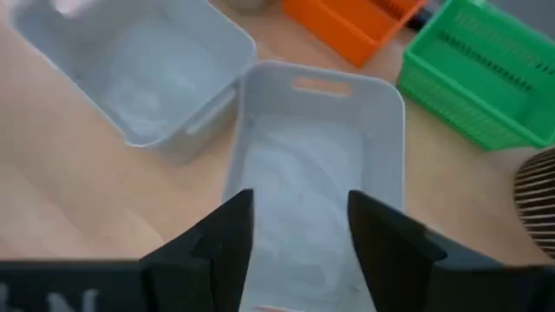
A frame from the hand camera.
ok so pixel (279,138) and pixel (195,113), which one is further away from the camera in this shot
[A] pixel (195,113) [B] pixel (279,138)
Answer: B
Which is farther out, pixel (90,26) or pixel (273,197)?
[A] pixel (90,26) [B] pixel (273,197)
Answer: A
What's the camera's distance to pixel (271,72)?
[A] 0.423 m [B] 0.248 m [C] 0.146 m [D] 0.086 m
Answer: B
depth of the askew grey basket at (316,165)
[A] 0.512 m [B] 0.295 m
Answer: B
Next, the distance between the askew grey basket at (316,165) and pixel (195,113).
[A] 0.533 m [B] 0.132 m [C] 1.070 m [D] 0.266 m
Answer: B
